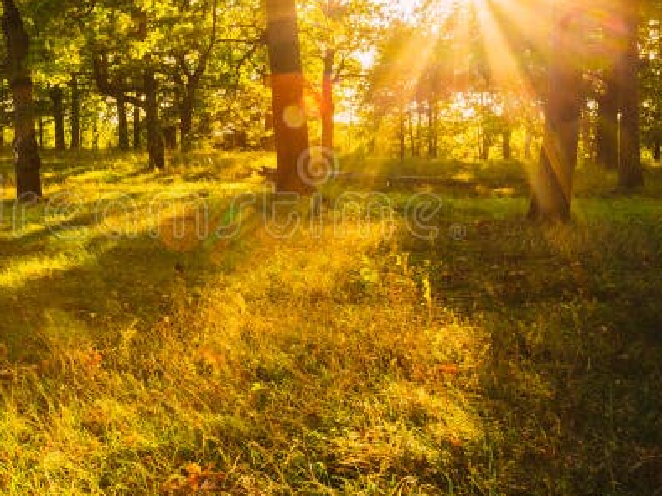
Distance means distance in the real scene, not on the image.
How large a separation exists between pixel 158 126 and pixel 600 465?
72.8 ft

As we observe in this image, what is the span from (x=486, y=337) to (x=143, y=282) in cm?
429

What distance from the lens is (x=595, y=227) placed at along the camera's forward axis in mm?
10801

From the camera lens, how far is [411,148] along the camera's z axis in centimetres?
6335

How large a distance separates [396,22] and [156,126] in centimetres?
1471

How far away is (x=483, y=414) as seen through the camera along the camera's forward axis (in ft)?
14.6

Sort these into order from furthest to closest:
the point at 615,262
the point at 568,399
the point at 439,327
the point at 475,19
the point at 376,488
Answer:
the point at 475,19 > the point at 615,262 > the point at 439,327 > the point at 568,399 > the point at 376,488

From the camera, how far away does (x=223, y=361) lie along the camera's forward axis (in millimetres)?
5040

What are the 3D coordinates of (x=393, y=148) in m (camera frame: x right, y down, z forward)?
(5.75, -10.17, 59.37)

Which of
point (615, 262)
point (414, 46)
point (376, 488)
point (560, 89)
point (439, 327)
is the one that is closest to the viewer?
point (376, 488)

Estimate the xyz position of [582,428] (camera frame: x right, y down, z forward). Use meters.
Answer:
(1.58, 1.15, 4.34)

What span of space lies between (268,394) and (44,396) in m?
1.74

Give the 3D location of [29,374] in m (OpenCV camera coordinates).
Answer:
(-2.58, 1.09, 4.63)

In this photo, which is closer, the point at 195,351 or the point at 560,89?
the point at 195,351

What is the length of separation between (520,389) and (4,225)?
31.9 feet

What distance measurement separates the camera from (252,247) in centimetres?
936

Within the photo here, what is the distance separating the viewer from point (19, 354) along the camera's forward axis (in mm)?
5116

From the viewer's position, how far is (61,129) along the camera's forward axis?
41.4 meters

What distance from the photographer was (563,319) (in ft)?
21.4

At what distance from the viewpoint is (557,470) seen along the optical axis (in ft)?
12.6

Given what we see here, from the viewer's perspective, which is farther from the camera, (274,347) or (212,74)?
(212,74)

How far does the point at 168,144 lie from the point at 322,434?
40264 millimetres
